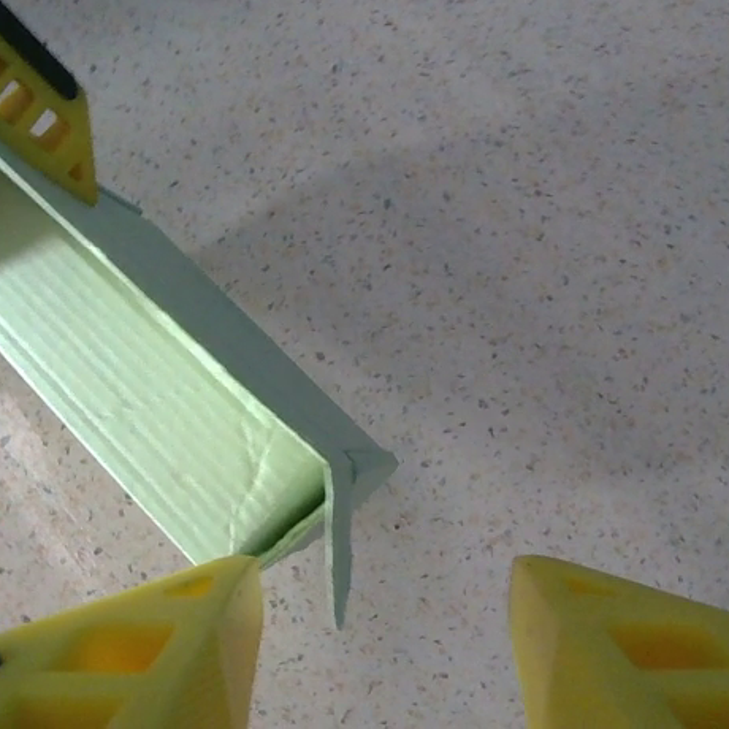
How much do the fingers need to go left or right to get in line with the box at column 135, row 363? left 5.6 cm
Tell me the along-axis distance from the gripper's tips to the box at column 135, row 363. about 5.8 cm
Relative to the claw's center line in the wrist camera, how far up or down is the box at column 135, row 363? up 0.8 cm
